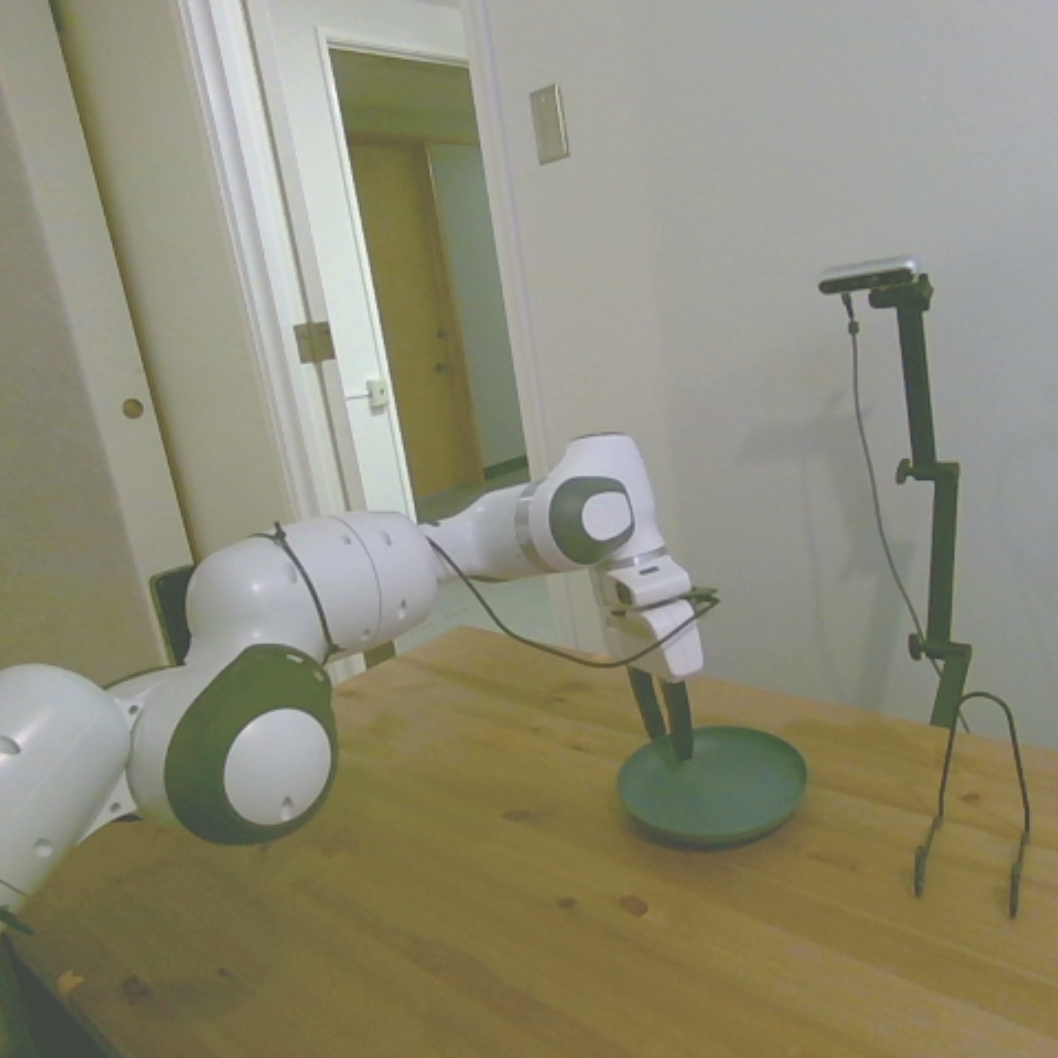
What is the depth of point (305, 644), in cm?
58.6
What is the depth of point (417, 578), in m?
0.65
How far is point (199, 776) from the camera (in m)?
0.48
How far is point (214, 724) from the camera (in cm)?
49.6
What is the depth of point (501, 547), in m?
0.85
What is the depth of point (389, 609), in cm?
63.3
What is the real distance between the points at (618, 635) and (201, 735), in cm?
54.0
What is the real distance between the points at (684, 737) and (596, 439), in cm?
32.3
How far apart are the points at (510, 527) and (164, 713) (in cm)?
38.0
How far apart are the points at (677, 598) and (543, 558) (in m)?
0.14
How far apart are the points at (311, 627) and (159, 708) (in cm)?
10.5
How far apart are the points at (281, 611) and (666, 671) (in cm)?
40.0
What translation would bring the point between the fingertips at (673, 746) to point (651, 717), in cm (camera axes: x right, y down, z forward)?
-2.2, -2.5, 3.0
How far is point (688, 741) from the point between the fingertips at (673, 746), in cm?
4.7
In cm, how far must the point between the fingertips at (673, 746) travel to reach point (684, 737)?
5.1
